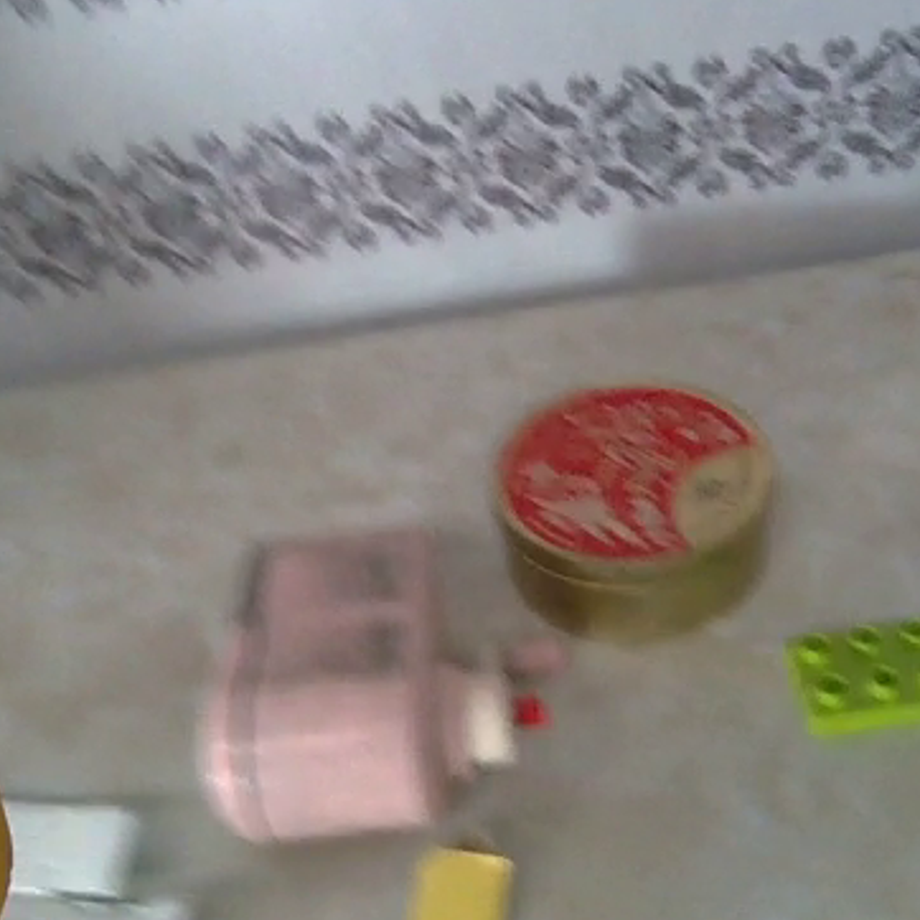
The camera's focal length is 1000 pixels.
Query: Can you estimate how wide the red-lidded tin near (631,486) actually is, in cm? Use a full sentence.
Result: Edge to edge, the red-lidded tin near (631,486) spans 8.7 centimetres.
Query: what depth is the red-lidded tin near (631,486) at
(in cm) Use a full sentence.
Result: The camera is separated from the red-lidded tin near (631,486) by 34.3 centimetres.
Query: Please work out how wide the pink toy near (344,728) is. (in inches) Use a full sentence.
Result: The real width of the pink toy near (344,728) is roughly 2.9 inches.
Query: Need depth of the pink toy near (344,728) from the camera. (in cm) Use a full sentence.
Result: From the lens, the pink toy near (344,728) is about 26.8 centimetres away.
